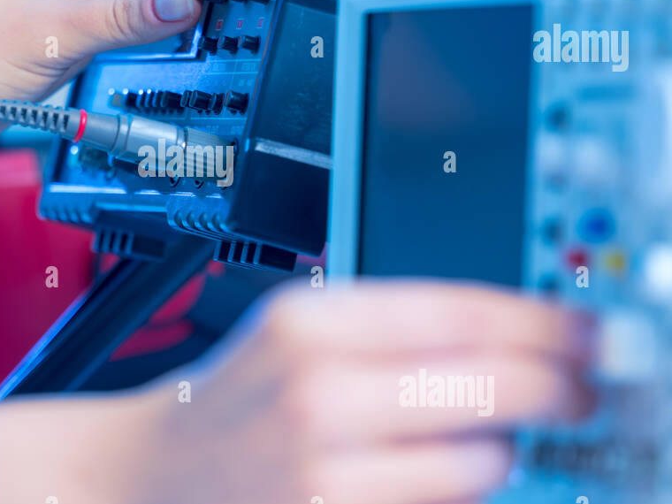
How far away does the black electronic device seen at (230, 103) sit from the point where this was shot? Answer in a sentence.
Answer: It's roughly 61.5cm from the lens.
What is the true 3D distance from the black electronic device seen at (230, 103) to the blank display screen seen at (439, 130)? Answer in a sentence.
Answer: I get 12.9cm.
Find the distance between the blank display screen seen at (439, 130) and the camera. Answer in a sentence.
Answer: The camera is 50.4cm from the blank display screen seen at (439, 130).
